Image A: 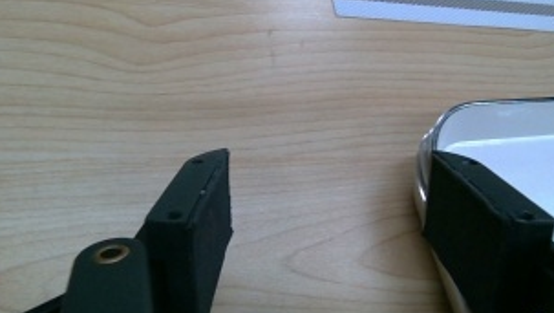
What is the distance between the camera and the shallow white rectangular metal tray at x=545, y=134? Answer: About 17.7 cm
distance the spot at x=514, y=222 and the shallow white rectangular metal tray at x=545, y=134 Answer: About 13.8 cm
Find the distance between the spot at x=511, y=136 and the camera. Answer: About 17.2 cm
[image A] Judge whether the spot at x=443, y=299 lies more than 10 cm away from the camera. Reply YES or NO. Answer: YES
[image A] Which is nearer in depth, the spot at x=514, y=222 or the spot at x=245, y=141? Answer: The spot at x=514, y=222
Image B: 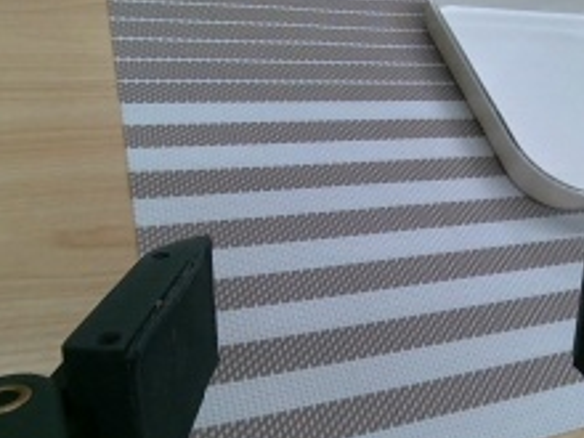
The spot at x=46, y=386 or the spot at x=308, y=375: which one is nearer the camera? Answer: The spot at x=46, y=386
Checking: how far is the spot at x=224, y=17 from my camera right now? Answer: About 26.5 cm
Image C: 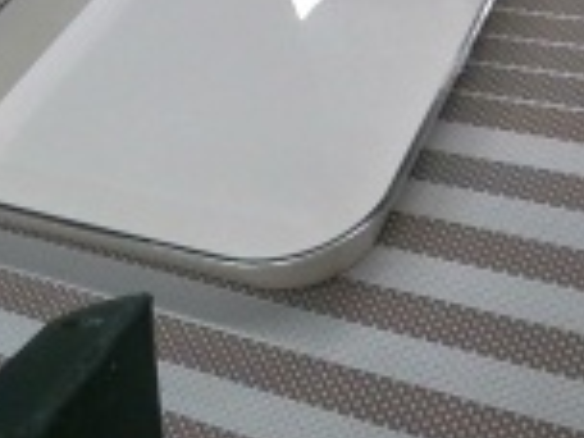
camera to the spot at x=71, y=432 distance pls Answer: About 7.4 cm
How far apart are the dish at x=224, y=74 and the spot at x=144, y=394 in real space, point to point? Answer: About 18.2 cm
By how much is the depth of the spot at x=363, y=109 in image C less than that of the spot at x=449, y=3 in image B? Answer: 6.8 cm
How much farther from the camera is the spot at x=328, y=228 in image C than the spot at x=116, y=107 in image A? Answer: 4.7 cm
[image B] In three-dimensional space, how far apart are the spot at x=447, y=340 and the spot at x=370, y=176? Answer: About 7.1 cm
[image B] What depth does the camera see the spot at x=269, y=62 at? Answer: About 25.2 cm
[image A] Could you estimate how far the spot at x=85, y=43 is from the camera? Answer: About 17.9 cm
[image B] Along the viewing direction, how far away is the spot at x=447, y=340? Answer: About 18.7 cm
